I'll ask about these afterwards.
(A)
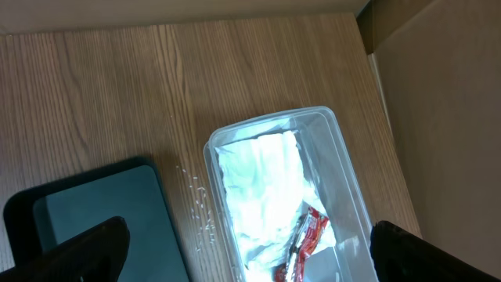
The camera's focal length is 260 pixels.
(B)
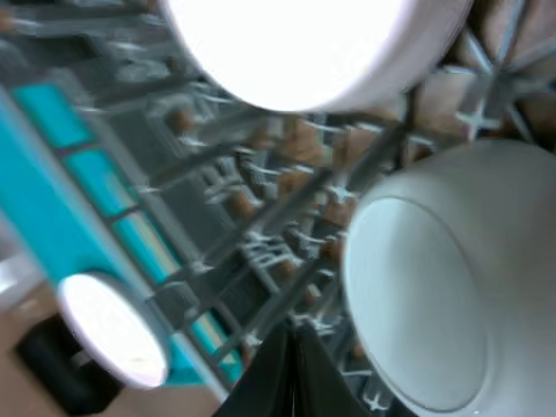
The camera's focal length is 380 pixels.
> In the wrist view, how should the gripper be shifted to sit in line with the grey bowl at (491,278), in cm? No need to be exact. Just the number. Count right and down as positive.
[+6, +0]
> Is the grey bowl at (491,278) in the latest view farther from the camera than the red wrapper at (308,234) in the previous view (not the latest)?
No
